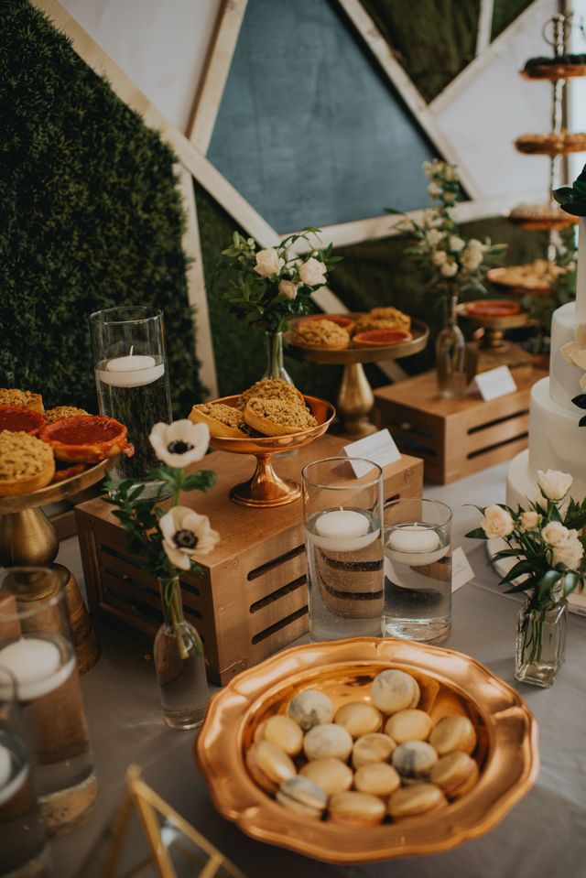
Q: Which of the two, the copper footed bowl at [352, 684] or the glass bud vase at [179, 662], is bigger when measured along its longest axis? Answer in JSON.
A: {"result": "copper footed bowl"}
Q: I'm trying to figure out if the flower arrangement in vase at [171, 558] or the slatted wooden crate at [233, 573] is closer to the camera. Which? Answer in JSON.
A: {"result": "flower arrangement in vase"}
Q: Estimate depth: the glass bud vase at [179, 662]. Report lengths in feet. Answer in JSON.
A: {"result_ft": 4}
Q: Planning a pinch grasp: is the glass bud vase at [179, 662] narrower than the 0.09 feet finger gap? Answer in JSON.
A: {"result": false}
